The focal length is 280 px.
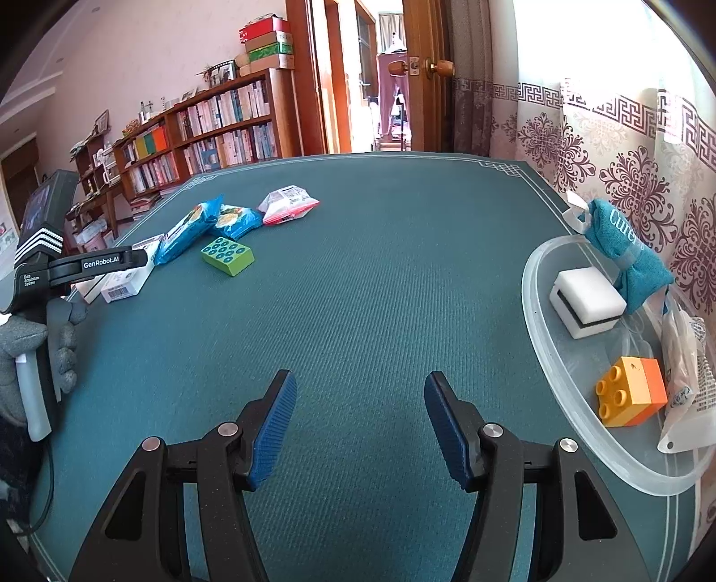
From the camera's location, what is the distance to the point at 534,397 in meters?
0.129

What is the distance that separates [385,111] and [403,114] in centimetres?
20.4

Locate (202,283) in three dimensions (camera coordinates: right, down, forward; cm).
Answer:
(-15.0, -2.0, 23.5)

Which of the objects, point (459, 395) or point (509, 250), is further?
point (509, 250)

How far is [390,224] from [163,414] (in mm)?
263

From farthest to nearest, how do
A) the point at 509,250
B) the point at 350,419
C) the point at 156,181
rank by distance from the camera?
the point at 156,181
the point at 509,250
the point at 350,419

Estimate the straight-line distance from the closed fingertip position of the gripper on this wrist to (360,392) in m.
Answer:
0.023

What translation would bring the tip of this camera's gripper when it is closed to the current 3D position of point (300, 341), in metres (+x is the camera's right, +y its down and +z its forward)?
(-0.039, -0.011, 0.048)

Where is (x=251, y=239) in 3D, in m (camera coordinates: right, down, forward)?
(-0.118, -0.070, 0.281)

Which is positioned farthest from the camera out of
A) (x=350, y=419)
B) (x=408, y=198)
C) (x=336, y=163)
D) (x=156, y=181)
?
(x=156, y=181)

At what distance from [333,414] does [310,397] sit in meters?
0.017

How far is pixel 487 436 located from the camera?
72 millimetres

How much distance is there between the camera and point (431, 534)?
8.8cm

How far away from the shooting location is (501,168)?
16.05 inches

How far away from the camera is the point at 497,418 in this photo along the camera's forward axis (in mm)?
126

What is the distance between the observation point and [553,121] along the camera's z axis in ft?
1.388

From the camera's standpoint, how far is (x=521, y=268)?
8.25 inches

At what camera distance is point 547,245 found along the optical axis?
0.177m

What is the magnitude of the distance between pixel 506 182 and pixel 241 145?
147.6 cm

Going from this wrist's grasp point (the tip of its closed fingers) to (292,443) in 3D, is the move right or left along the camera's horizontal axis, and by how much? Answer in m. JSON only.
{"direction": "left", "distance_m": 0.036}

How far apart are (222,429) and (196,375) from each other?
111 millimetres

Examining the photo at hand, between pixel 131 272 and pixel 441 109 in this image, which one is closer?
pixel 131 272

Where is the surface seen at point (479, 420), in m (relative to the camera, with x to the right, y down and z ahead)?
(0.041, 0.040, 0.081)

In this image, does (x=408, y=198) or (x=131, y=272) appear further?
(x=408, y=198)

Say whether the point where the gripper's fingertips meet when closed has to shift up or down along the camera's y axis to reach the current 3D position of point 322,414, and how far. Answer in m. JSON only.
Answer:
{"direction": "down", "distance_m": 0.024}

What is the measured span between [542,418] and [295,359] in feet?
0.503

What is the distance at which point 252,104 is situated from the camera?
1111mm
